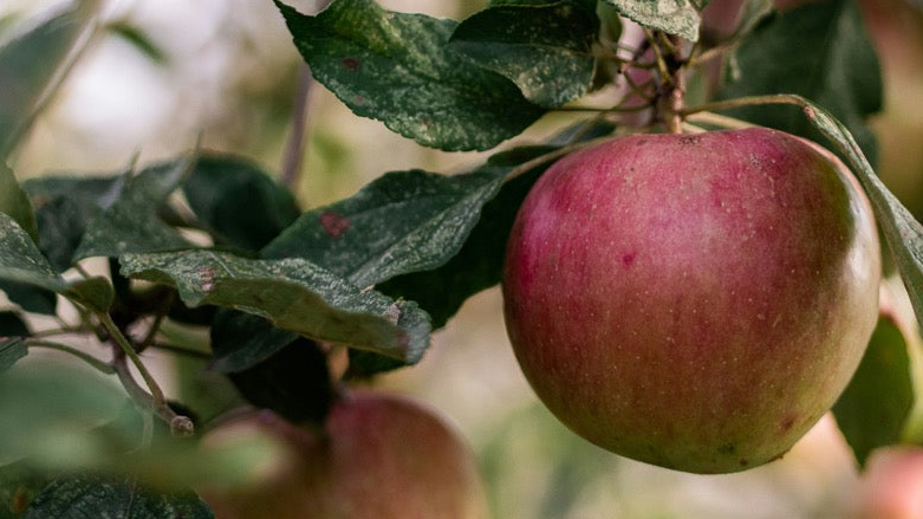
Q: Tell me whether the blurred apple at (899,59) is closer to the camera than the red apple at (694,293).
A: no
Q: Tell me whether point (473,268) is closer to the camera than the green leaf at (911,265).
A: no
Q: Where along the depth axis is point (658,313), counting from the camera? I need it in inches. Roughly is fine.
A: Roughly 11 in from the viewpoint.
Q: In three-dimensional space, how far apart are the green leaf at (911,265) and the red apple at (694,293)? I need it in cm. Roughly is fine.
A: Roughly 4 cm in a straight line.
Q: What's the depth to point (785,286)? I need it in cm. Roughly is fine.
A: Depth: 29 cm.
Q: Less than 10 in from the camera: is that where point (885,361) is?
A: no
